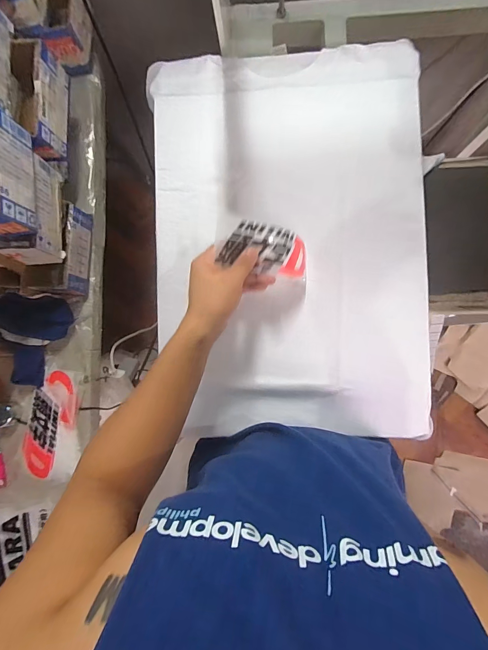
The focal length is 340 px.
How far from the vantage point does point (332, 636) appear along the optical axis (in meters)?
0.173

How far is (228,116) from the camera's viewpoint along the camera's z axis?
53.7 centimetres

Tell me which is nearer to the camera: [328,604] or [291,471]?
[328,604]

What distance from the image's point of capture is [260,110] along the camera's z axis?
0.534 metres

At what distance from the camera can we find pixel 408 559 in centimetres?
21.3

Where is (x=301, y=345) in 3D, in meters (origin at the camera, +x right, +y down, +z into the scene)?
(0.089, 0.032, 0.516)

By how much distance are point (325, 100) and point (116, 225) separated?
4.015 feet

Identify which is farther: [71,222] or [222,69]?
[71,222]

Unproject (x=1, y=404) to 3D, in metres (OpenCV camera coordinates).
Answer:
(-0.495, 0.162, 0.688)

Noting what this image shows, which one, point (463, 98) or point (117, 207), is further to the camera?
point (117, 207)

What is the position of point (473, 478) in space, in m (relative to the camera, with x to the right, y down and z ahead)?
(0.958, 0.643, 1.383)

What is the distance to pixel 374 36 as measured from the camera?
2.233ft

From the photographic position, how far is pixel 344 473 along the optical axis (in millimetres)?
321

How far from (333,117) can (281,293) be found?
0.287 meters

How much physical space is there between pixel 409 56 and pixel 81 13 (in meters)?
0.620

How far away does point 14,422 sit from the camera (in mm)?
686

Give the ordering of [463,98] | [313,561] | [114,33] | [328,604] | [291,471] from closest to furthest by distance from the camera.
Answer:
1. [328,604]
2. [313,561]
3. [291,471]
4. [114,33]
5. [463,98]

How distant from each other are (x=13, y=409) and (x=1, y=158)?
47.7 centimetres

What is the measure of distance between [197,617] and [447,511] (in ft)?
5.234

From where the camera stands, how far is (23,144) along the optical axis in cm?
50.7

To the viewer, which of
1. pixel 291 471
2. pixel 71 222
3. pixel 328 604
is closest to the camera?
pixel 328 604

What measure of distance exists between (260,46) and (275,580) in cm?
85.5

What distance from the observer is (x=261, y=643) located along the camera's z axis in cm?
17.1
